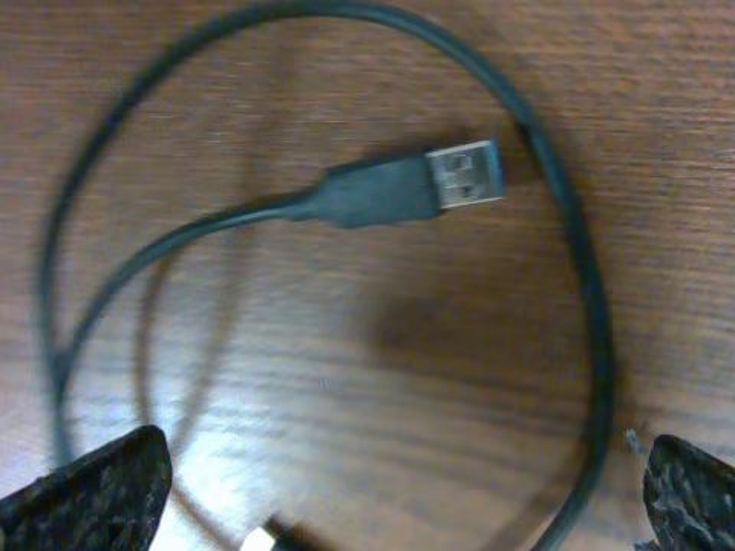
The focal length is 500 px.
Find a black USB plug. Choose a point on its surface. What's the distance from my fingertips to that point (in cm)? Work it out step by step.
Where the fingertips would meet: pixel (411, 456), depth ≈ 9.5 cm
Black USB plug: pixel (394, 190), depth ≈ 10.7 cm
Ahead = object depth − fingertip depth = 10.7 − 9.5 = 1.2 cm
Right of the fingertips ≈ -0.4 cm
Down from the fingertips ≈ -5.3 cm
Straight-line distance = √(ahead² + right² + down²) = √(1.2² + (-0.4)² + (-5.3)²) = 5.4 cm
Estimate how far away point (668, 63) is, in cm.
9.7
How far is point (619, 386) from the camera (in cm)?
10.4
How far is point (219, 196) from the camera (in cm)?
12.8
